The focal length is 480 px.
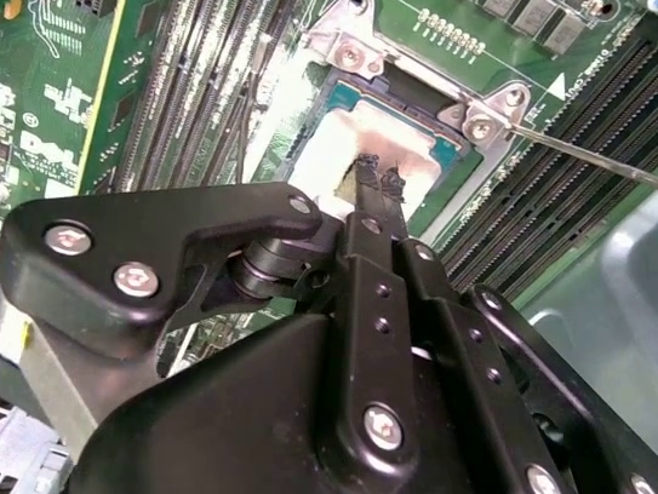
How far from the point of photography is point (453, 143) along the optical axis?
0.154m

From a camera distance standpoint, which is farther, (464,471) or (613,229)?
(613,229)

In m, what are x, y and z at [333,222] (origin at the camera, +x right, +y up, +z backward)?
(0.001, 0.007, -0.126)

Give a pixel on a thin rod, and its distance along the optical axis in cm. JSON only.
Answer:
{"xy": [622, 168], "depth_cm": 10.6}

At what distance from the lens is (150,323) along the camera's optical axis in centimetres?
6.8

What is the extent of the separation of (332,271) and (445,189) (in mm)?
75

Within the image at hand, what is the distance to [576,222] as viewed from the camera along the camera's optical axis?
17.3 centimetres

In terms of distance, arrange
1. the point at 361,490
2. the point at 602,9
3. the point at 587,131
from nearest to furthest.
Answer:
the point at 361,490 < the point at 602,9 < the point at 587,131

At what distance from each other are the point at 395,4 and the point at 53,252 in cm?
11.2

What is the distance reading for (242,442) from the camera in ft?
0.195

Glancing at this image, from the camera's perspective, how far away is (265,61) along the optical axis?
145 millimetres

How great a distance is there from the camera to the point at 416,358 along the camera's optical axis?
0.092 m

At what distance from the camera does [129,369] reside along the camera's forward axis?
0.228 ft

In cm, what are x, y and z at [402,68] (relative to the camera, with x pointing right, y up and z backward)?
(2.2, 5.2, -13.8)

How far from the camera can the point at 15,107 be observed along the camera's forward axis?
163mm

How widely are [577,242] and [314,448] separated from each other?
15.0cm

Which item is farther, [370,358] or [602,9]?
[602,9]

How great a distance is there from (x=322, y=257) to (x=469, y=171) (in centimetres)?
7.7

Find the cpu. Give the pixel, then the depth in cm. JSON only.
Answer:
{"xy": [333, 149], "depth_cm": 15.5}
